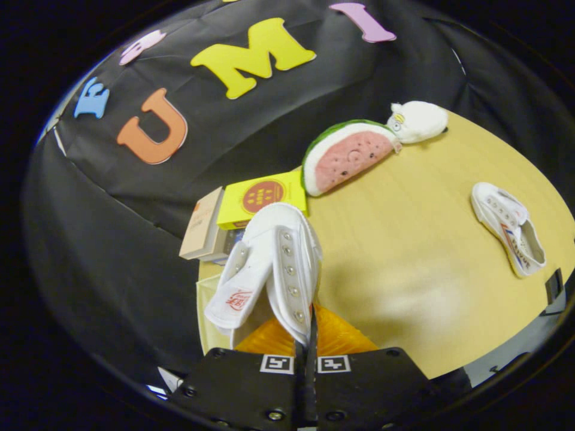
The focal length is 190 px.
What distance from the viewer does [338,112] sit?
61.6cm

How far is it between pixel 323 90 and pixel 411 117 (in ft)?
1.119

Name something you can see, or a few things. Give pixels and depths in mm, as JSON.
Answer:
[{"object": "tabletop", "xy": [414, 263], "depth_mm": 293}, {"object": "orange storage box", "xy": [336, 335], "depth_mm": 90}]

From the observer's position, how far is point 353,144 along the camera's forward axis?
1.427ft

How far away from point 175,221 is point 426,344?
109.8 cm

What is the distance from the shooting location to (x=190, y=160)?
0.695 meters

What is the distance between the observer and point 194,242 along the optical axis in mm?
570

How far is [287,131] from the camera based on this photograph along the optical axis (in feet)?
2.177

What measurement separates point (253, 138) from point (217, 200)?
295 mm

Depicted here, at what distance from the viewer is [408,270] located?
29.3 cm

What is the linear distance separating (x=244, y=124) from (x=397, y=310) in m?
0.773

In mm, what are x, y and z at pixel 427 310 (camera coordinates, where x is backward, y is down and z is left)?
(-221, 189, -231)

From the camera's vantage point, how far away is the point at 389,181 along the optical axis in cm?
44.3

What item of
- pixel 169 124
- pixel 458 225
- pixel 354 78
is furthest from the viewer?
pixel 169 124

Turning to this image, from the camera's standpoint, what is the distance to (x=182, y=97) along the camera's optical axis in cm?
49.9

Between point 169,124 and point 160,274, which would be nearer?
point 169,124

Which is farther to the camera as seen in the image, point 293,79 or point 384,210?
point 293,79

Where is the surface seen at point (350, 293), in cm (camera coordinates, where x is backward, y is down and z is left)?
(-33.5, 17.7, -11.8)
